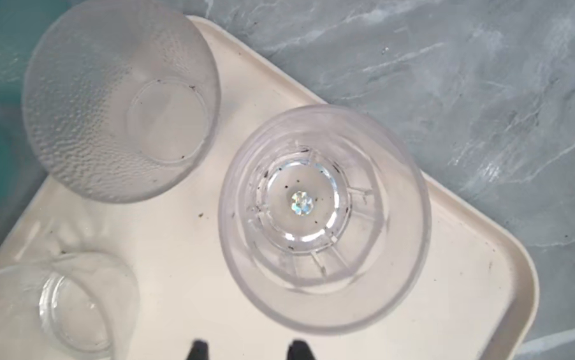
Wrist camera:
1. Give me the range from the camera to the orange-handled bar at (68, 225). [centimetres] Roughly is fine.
I can't answer that: there isn't an orange-handled bar in the photo.
2. The frosted tumbler at (116, 98) to the spot at pixel (307, 103), how far? [centimetres] Roughly is fine.
Looks like 13 centimeters.
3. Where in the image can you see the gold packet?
I can't spot any gold packet.
